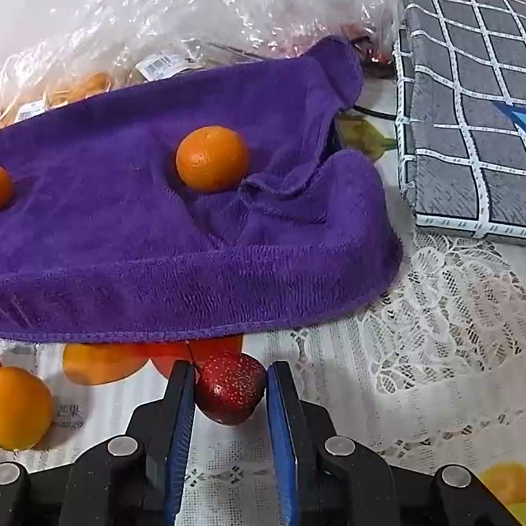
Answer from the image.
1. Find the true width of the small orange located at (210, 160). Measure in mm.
40
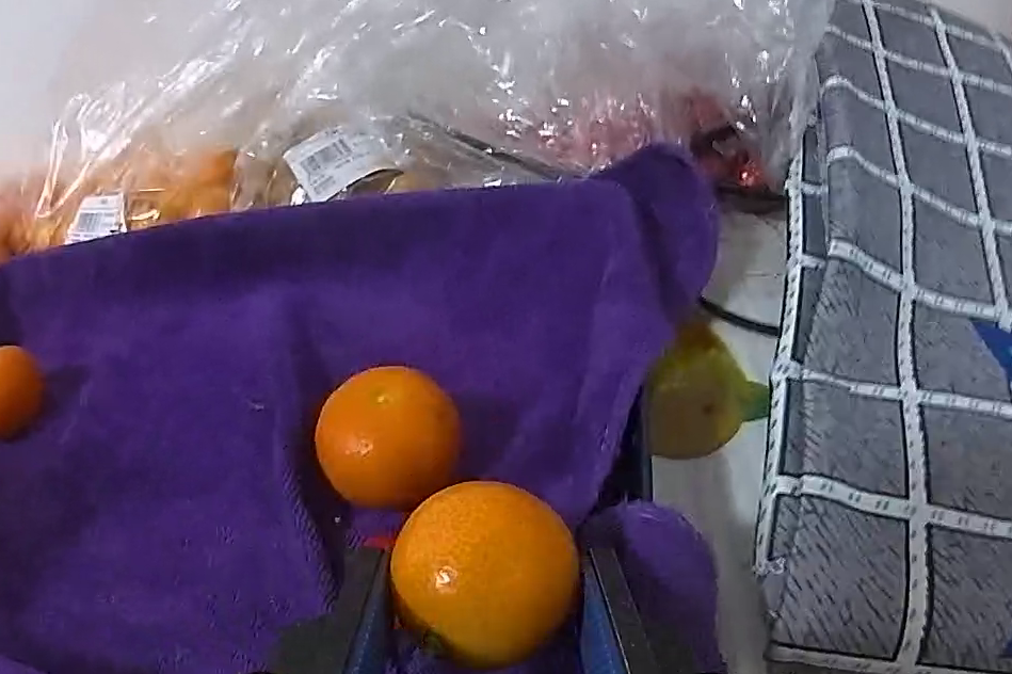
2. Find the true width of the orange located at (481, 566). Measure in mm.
32
